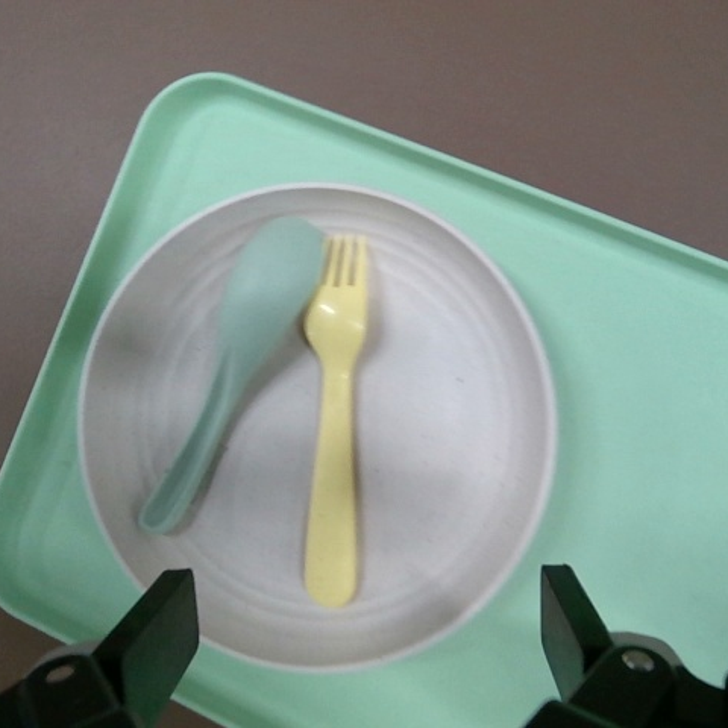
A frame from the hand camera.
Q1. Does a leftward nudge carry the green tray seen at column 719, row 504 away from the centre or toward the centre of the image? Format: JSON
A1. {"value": "toward the centre"}

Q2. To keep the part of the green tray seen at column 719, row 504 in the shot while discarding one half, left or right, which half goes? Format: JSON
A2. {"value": "left"}

